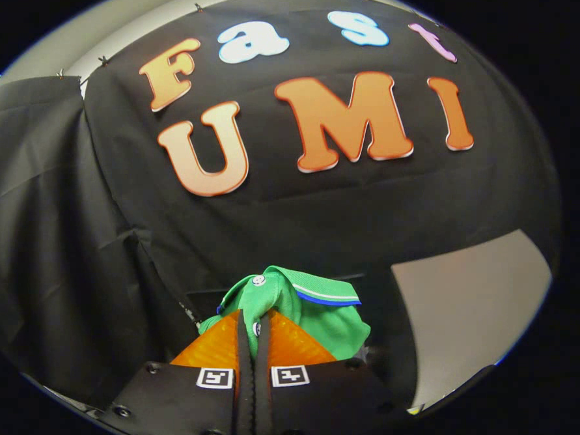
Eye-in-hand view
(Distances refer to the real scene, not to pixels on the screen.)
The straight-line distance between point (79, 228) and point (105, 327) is 477 mm.
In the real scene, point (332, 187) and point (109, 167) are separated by 849 mm, point to point.
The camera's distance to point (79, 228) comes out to 473 mm.
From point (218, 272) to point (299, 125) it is 711 mm.
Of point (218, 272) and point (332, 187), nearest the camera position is point (332, 187).
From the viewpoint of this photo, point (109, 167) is 574 mm away.
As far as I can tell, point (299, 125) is 554 mm from the camera.
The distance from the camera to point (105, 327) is 455 mm.
